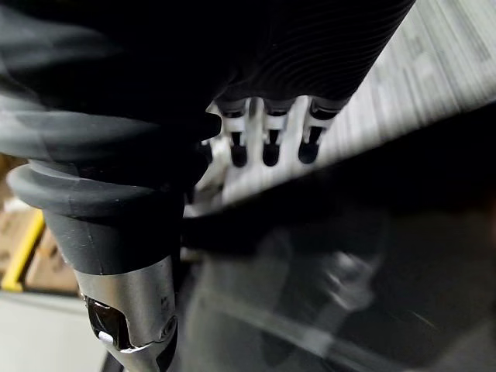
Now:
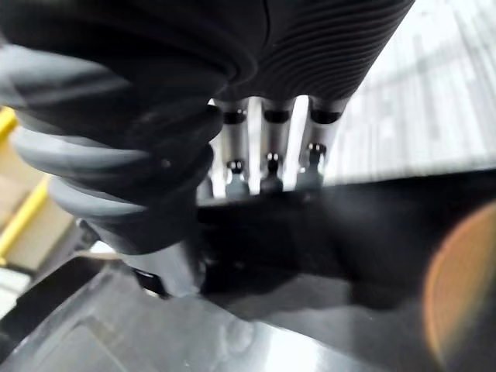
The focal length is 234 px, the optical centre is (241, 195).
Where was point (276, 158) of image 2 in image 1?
moved
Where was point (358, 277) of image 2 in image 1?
moved
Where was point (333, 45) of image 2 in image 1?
on the gripper
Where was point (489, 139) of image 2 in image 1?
out of view
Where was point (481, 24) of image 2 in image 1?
out of view
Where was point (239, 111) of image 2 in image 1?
on the gripper
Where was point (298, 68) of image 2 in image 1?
on the gripper
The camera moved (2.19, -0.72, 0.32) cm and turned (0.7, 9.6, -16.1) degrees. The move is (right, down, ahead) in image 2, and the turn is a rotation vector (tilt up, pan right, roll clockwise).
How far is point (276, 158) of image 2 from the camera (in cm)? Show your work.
In image 1: it moved, so can't triangulate
Depth ≈ 15.8 cm
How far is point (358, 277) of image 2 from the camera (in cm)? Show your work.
In image 1: it moved, so can't triangulate
Depth ≈ 8.0 cm
